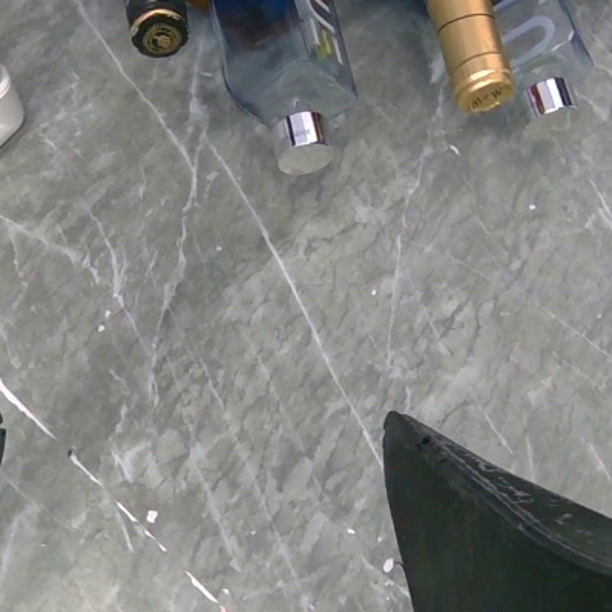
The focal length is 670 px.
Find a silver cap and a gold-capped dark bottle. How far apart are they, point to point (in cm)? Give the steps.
Silver cap: pixel (307, 152), depth: about 38.4 cm
Gold-capped dark bottle: pixel (154, 9), depth: about 30.6 cm
Difference in the image plane: about 9.3 cm
Depth difference = 38.4 - 30.6 = 7.8 cm
Straight-line distance = sqrt(difference in the image plane^2 + depth difference^2) = sqrt(9.3^2 + 7.8^2) = 12.1 cm
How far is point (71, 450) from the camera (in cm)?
40.3
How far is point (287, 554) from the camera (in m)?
0.390
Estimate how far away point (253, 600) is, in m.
0.382
